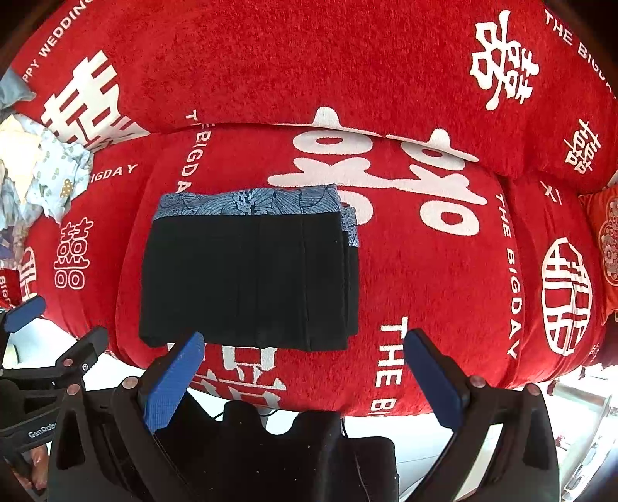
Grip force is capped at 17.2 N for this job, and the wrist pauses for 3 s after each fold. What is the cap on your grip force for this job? My grip force is capped at 17.2 N.
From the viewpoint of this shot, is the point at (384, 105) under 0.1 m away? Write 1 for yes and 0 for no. 0
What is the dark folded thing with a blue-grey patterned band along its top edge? A folded black garment, probably pants
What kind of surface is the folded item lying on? It is lying on plush red fabric printed with white characters and English words.
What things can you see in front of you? I can see a folded black garment with a patterned band, red fabric with white lettering, some light patterned cloth at the left, and gripper fingers.
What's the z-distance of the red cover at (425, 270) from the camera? 0.319 m
